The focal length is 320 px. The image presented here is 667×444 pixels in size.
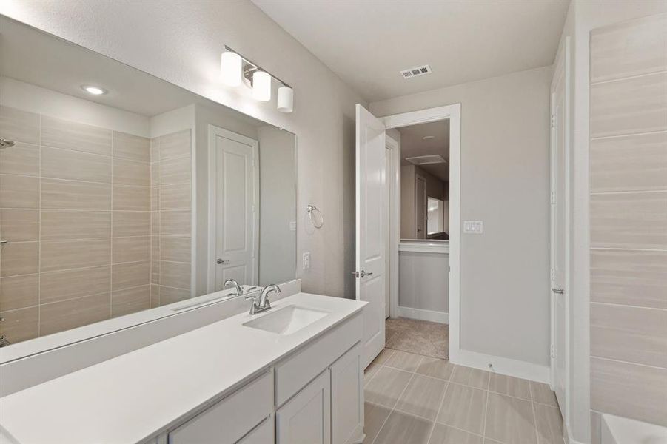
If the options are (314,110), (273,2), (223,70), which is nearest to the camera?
(223,70)

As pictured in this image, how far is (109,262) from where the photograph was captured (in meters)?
1.17

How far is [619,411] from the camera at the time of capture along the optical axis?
1.55m

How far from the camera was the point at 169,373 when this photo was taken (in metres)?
1.02

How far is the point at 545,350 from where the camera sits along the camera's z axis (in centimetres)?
256

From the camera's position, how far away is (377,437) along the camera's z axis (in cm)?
191

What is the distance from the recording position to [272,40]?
6.60 feet

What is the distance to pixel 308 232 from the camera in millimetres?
2318

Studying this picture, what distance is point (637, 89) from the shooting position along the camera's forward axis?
1511mm

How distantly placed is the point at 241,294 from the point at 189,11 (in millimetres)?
1395

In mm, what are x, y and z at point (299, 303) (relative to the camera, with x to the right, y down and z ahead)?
(-200, 479, 1881)

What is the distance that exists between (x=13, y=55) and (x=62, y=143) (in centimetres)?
26

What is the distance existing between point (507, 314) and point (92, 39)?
314 centimetres

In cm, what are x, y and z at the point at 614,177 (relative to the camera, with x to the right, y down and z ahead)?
(135, -21, 155)

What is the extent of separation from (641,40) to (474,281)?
191cm

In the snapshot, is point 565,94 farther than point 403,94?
No

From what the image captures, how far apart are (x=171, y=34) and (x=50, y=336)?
49.4 inches

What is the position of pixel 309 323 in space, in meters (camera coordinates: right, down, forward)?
(-0.13, 0.56, 1.77)

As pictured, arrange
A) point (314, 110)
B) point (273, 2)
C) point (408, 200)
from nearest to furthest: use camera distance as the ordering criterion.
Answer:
1. point (273, 2)
2. point (314, 110)
3. point (408, 200)

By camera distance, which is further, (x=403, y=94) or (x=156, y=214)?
(x=403, y=94)

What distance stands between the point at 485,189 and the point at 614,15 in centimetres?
143

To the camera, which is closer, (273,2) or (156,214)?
(156,214)

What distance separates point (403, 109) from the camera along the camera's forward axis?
318 cm
